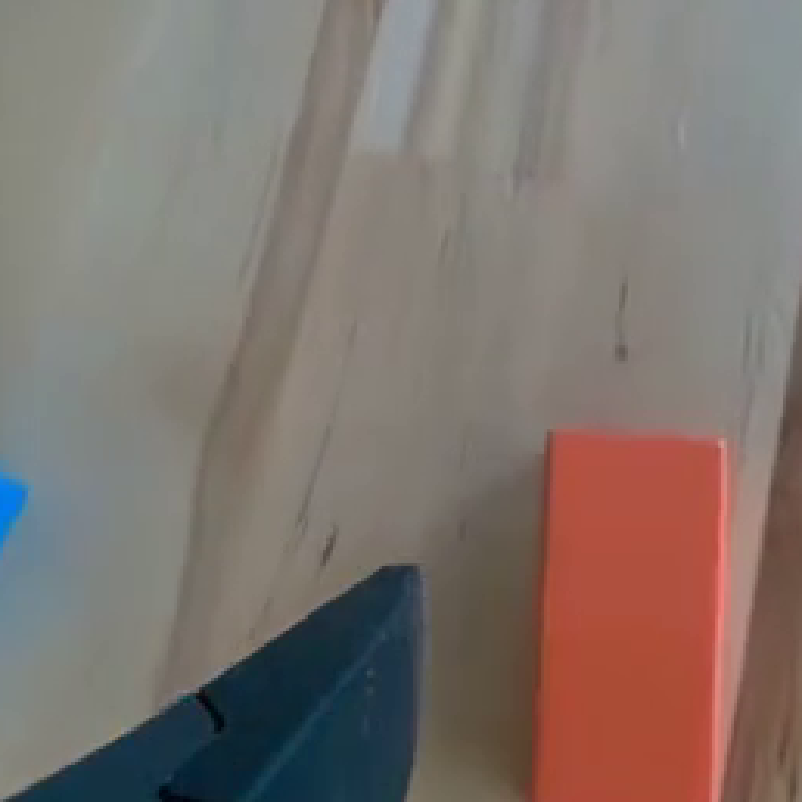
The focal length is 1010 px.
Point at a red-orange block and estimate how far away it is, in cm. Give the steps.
Position in the image: (632, 620)
Endpoints: (539, 626), (728, 633)
Size in the image = √((728 − 539)² + (633 − 626)²) = 189 px
True size ≈ 3.0 cm
Depth = focal length × true size / size in the image = 1010 × 3.0 / 189 = 16.0 cm
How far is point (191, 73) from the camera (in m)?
0.19
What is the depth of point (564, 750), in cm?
15.4
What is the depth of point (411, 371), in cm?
18.2
